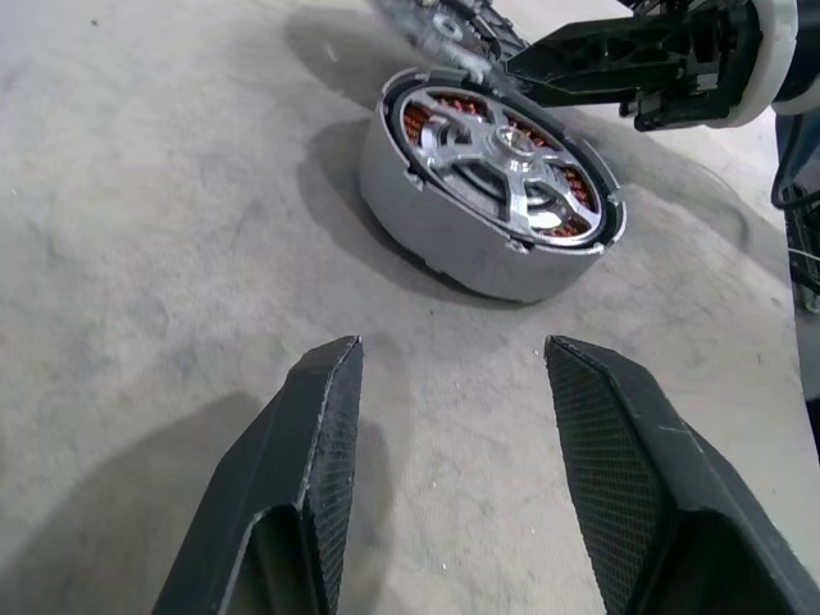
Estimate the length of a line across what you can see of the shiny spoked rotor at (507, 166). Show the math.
Actual size ≈ 8.4 cm
Opposite edges: (403, 97), (602, 228)
Size in pixels = sqrt((602 - 403)^2 + (228 - 97)^2) = 238 px
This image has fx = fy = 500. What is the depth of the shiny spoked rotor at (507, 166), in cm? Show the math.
Distance from the camera = focal length * actual size / size in pixels = 500 * 8.4 / 238 = 17.6 cm
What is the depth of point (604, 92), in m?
0.212
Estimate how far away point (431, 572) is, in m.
0.108
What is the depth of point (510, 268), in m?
0.155
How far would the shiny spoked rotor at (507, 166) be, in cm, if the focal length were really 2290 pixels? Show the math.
Distance from the camera = focal length * actual size / size in pixels = 2290 * 8.4 / 238 = 80.8 cm
